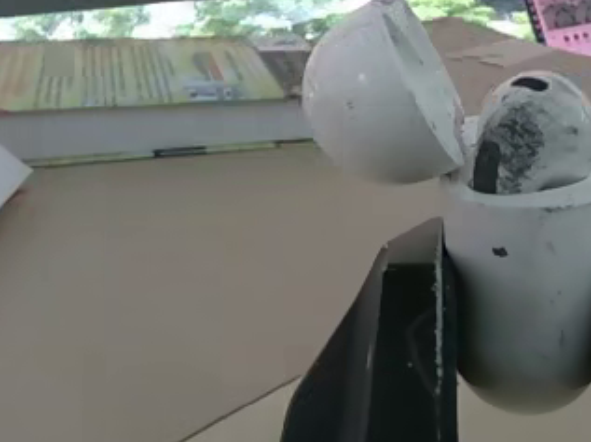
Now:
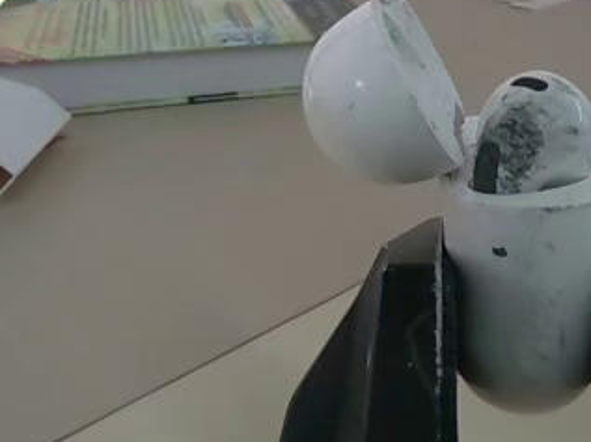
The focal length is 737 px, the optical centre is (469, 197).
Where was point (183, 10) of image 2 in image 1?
[151, 59]
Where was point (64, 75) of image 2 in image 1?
[25, 127]
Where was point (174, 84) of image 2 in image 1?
[140, 137]
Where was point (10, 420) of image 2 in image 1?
out of view
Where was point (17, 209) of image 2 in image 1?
out of view
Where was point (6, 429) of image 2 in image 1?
out of view
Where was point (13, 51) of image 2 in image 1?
out of view
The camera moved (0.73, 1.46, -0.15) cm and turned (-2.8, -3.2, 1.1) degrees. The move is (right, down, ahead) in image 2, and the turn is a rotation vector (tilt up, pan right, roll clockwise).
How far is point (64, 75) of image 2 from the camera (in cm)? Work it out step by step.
In image 1: (25, 127)
Lens distortion: too large to triangulate
Estimated depth ≈ 39.7 cm
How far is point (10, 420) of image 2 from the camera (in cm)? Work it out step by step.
In image 1: out of view, so can't triangulate
Estimated depth ≈ 21.5 cm
